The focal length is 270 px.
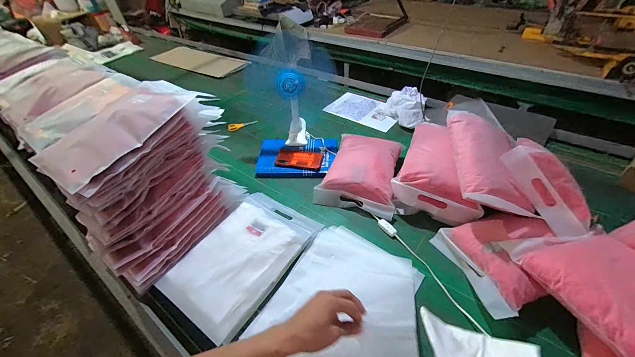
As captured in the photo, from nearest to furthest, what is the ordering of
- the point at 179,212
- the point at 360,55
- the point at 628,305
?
the point at 628,305
the point at 179,212
the point at 360,55

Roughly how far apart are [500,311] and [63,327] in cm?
246.1

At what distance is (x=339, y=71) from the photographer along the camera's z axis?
2.221m

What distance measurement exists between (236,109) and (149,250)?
93.0 cm

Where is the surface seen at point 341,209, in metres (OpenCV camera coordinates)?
(0.072, 0.093, 0.809)

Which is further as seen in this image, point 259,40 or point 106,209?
point 259,40

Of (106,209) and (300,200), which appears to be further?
(300,200)

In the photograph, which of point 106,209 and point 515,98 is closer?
point 106,209

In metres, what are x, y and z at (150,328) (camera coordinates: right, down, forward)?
(-0.399, 0.358, 0.639)

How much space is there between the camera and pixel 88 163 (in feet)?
2.007

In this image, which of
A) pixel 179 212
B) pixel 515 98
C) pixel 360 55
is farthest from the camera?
pixel 360 55

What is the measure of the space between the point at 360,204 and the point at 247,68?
129.3 centimetres

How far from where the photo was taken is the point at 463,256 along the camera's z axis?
0.638 m

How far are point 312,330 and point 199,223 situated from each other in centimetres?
46.6

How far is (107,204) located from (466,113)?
3.010 ft

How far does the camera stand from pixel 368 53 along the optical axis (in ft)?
6.726

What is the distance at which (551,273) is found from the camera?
0.518 m

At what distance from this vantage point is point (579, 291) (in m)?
0.476

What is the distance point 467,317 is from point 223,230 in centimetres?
61.4

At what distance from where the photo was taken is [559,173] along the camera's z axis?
610 millimetres

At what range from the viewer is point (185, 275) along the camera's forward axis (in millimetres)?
633

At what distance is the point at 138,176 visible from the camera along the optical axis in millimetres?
597

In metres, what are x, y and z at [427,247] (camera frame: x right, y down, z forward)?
(0.289, 0.182, 0.702)
